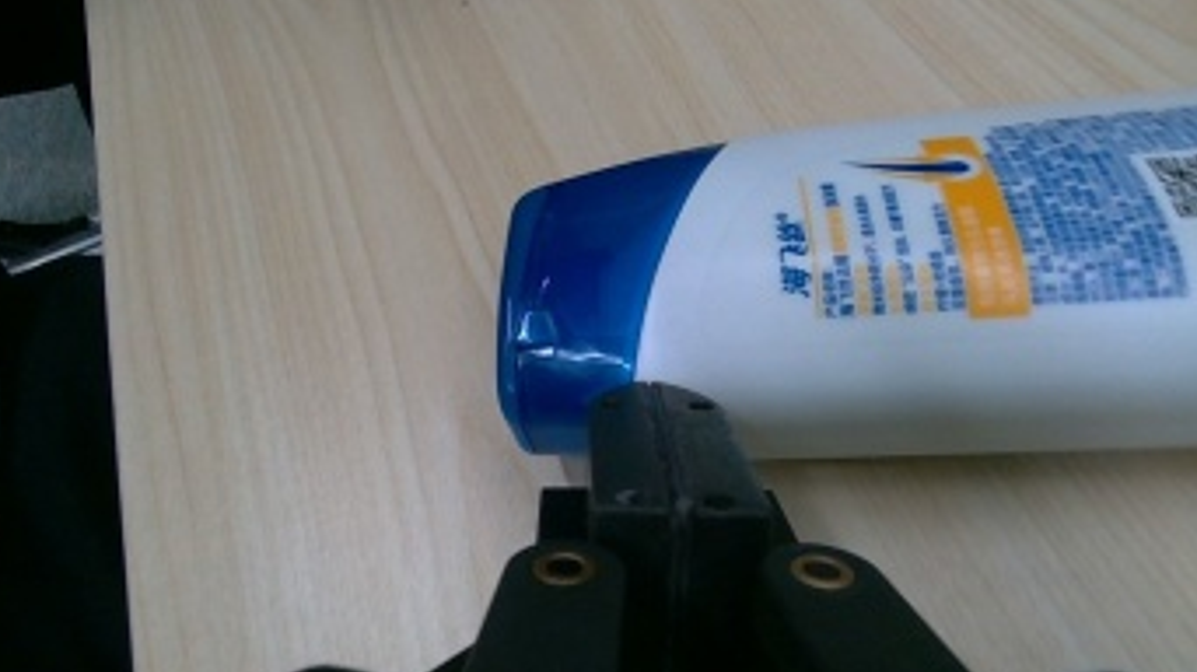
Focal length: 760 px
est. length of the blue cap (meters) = 0.05
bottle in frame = Yes
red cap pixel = Not found
